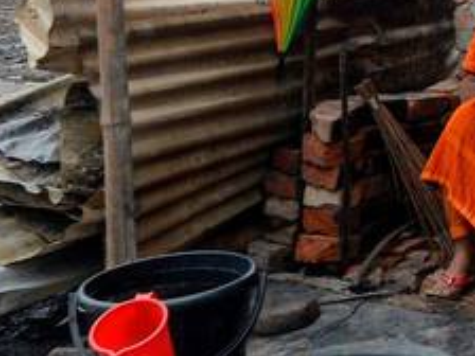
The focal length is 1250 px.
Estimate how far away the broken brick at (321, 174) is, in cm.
514.1
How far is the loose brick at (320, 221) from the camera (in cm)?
510.9
